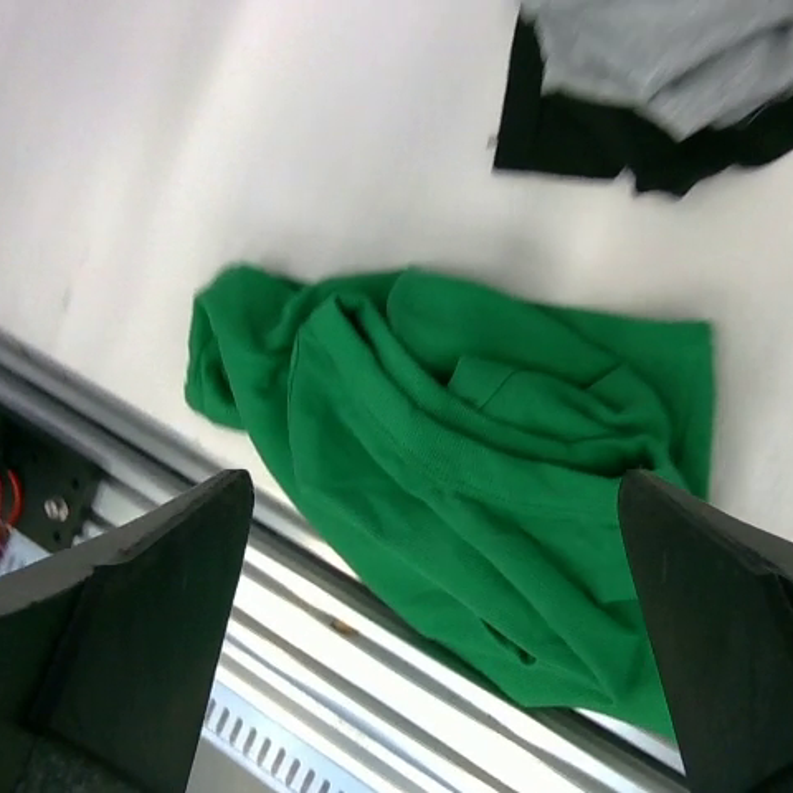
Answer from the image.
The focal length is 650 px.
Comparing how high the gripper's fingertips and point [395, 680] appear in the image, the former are higher.
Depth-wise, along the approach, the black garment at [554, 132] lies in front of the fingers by 23.4 cm.
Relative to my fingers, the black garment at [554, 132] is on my right.
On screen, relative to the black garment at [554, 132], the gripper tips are lower.
